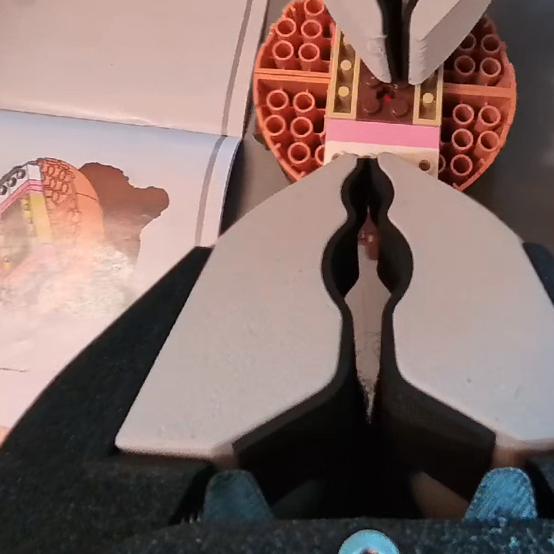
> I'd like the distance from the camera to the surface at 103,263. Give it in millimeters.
211 mm
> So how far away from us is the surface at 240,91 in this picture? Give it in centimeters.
21.5 cm
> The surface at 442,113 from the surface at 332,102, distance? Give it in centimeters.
3.7 cm
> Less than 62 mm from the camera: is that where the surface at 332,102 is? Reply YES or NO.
NO
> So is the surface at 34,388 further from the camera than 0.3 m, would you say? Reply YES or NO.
NO
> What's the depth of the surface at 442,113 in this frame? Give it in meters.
0.153 m
